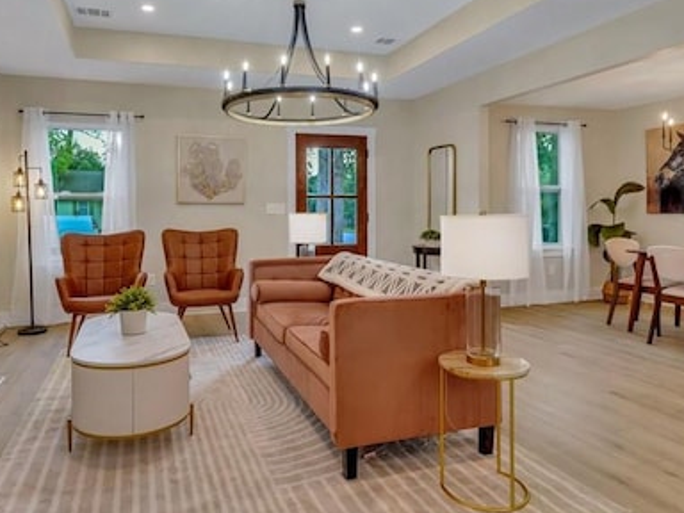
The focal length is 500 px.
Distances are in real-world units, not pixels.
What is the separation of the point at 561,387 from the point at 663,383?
2.34 ft

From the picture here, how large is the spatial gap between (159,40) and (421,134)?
332 cm

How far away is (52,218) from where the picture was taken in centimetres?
482

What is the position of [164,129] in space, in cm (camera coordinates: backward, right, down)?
(-524, -194, -140)

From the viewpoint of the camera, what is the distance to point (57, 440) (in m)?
2.51

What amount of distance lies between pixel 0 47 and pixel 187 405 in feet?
11.4

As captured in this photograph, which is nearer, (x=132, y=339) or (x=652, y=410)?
(x=132, y=339)

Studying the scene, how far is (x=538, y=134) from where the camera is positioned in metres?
6.37

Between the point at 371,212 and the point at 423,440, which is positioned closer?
the point at 423,440

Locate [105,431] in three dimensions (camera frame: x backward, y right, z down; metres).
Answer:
(-2.31, -1.09, 0.80)

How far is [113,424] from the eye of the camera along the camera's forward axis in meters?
2.30

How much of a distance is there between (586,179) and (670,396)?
3942mm

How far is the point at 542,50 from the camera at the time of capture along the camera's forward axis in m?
4.36

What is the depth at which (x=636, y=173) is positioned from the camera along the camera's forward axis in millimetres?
6615

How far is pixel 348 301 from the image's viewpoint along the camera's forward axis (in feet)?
7.07

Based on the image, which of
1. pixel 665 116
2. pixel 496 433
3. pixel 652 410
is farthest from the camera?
pixel 665 116

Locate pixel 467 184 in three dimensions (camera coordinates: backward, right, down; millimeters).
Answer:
(-5570, 1347, -812)

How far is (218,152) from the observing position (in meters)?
5.46

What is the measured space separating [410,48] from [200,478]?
4.22m

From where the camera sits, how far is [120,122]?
4.97m

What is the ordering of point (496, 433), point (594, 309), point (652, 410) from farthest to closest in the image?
point (594, 309)
point (652, 410)
point (496, 433)

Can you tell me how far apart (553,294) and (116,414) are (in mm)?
5491

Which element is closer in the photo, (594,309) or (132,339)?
(132,339)
